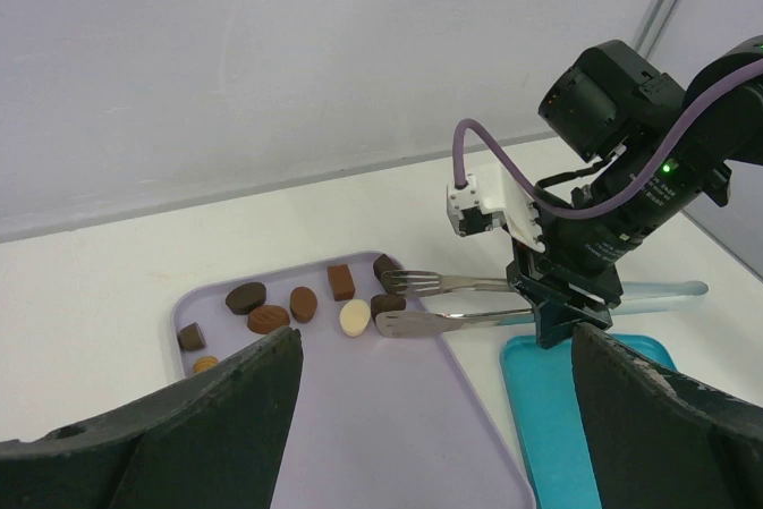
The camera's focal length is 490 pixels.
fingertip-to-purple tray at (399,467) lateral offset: 3.1 cm left
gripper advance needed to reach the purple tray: 4.5 cm
